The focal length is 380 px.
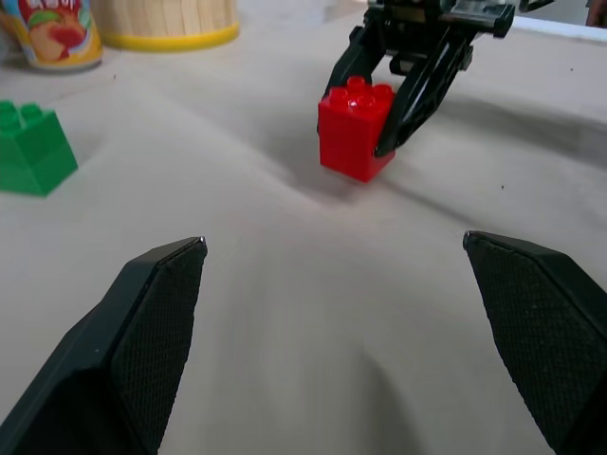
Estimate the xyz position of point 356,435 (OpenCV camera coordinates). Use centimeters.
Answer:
(1.6, 6.3, 11.2)

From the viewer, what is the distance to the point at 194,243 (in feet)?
0.316

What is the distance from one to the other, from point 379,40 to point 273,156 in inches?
3.62

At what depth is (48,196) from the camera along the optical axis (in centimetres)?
19.9

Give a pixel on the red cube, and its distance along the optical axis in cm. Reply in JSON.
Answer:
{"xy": [355, 128], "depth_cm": 17.6}

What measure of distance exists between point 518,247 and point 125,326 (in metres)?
0.080

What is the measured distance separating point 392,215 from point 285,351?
0.096m

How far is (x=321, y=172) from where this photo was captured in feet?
0.737

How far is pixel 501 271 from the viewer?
0.280 feet

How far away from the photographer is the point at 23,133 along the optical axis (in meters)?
0.181

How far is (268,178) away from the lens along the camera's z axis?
0.714ft

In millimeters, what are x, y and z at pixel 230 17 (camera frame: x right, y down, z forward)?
(-81, -234, 411)

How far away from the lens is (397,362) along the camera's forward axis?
13.1 cm

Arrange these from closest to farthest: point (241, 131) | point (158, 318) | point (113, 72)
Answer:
1. point (158, 318)
2. point (241, 131)
3. point (113, 72)

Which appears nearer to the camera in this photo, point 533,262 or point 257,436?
point 533,262

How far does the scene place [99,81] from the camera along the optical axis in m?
0.323

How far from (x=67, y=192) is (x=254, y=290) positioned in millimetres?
127

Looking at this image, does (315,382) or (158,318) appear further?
(315,382)
